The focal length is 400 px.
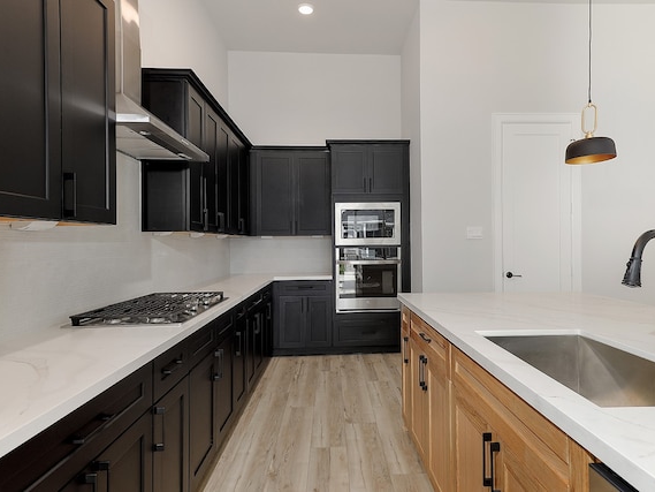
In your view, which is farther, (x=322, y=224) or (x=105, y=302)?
(x=322, y=224)

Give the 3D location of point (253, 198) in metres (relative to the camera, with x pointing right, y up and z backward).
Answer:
(-0.87, 0.56, -4.74)

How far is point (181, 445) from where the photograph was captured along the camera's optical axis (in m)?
1.73

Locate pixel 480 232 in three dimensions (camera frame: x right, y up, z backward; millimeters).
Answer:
(1510, 136, -3905)

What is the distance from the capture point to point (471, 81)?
3919mm

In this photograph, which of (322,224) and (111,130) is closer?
(111,130)

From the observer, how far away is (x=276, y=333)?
4.53m

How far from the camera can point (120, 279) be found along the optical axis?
240 centimetres

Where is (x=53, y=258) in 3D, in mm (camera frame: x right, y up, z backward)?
(-1233, -57, -1823)

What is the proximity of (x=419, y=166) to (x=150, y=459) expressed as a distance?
3.37 m

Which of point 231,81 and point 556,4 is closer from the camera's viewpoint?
point 556,4

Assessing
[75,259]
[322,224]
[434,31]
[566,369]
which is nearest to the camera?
[566,369]

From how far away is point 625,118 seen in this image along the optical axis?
155 inches

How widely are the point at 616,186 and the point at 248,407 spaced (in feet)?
13.3

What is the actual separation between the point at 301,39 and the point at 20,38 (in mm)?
4118

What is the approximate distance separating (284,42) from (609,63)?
351 cm

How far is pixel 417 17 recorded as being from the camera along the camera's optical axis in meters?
4.02

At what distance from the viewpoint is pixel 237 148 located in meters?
4.16

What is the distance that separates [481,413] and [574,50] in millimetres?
4151

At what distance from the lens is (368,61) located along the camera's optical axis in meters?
5.14

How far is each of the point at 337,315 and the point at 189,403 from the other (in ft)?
9.22

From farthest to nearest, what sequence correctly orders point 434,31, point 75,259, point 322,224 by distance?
point 322,224
point 434,31
point 75,259

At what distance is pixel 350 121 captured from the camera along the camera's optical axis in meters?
5.17
